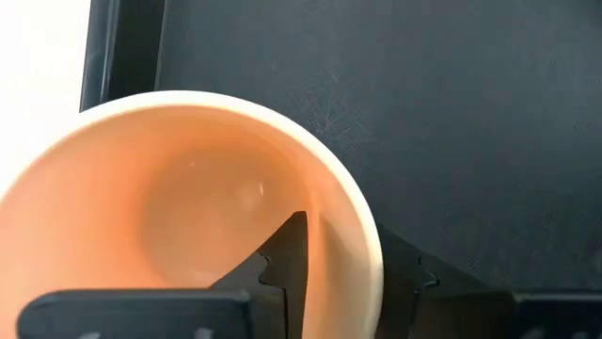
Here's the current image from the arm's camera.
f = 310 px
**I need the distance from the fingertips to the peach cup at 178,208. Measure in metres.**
0.069

